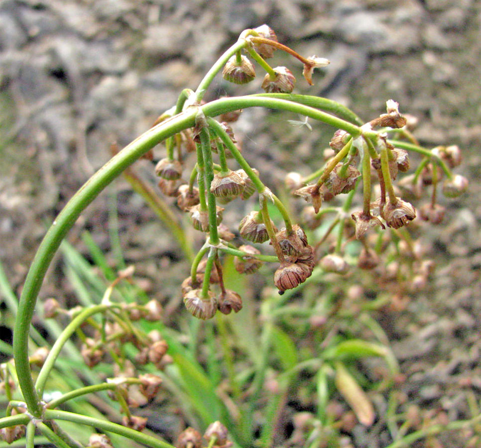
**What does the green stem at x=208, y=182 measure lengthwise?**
0.016 m.

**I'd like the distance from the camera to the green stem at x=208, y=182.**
0.099 m.

